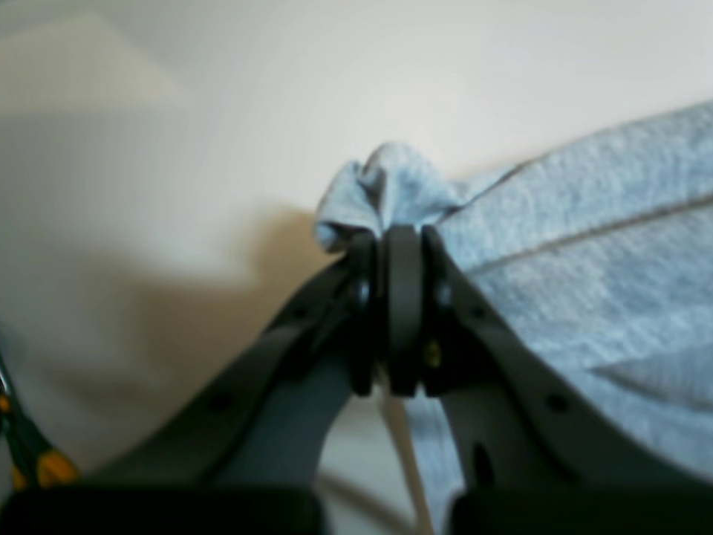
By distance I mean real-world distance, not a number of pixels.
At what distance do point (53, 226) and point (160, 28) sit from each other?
0.16 meters

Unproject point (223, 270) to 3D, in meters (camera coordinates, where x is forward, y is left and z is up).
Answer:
(0.248, 0.078, -0.002)

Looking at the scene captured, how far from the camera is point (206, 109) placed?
0.24 metres

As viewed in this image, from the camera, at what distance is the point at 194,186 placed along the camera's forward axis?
9.83 inches

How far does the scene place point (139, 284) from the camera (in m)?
0.28

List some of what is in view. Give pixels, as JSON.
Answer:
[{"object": "T-shirt", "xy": [386, 185]}]

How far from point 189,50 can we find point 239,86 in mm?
43

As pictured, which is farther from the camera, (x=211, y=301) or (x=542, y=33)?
(x=211, y=301)

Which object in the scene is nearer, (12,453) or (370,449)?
(370,449)

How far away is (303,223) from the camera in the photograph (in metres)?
0.22

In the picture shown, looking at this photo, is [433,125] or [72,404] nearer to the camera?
[433,125]

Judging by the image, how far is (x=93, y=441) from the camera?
0.32 metres

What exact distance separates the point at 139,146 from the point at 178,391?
0.16m

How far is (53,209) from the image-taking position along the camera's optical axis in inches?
12.19

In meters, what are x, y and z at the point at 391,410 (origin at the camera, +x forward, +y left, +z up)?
(0.209, -0.019, -0.075)

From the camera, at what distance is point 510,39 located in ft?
0.53

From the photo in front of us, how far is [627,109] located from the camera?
14.7cm

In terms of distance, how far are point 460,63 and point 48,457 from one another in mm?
390
